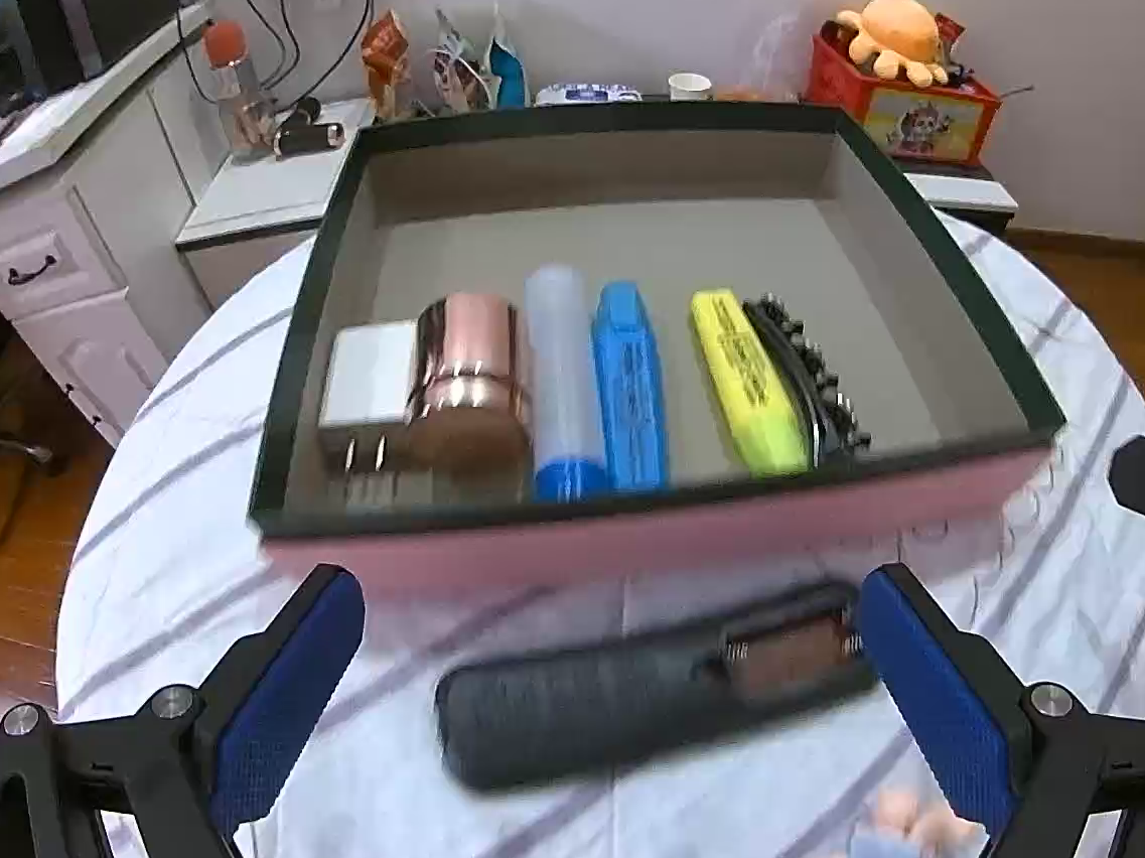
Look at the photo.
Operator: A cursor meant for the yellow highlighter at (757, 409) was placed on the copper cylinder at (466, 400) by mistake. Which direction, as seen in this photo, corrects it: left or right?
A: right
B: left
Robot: A
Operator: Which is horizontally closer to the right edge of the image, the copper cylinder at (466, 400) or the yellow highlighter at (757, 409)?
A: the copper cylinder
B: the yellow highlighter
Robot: B
